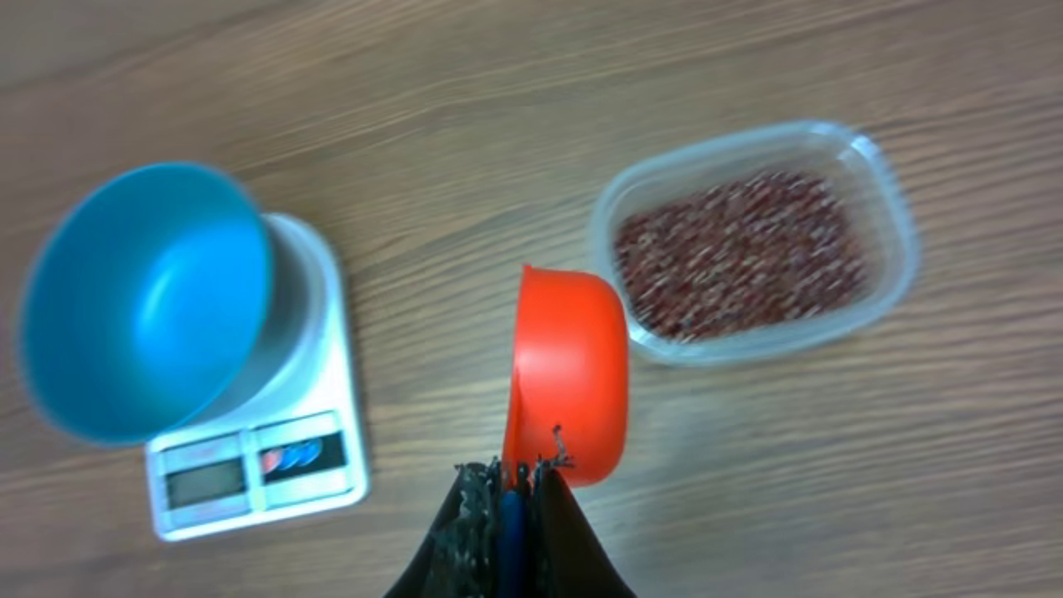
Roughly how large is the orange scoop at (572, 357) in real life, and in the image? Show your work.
Actual size ≈ 4.3 cm
Edge pixels: (564, 447), (580, 273)
Apparent size = √((580 - 564)² + (447 - 273)²) = 175 px
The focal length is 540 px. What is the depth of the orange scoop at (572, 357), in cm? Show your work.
Distance from the camera = focal length × actual size / apparent size = 540 × 4.3 / 175 = 13.3 cm
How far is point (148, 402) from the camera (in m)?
0.346
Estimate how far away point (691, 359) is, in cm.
27.9
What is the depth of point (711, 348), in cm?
27.4
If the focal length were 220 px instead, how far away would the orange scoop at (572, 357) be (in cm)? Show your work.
Distance from the camera = focal length × actual size / apparent size = 220 × 4.3 / 175 = 5.4 cm
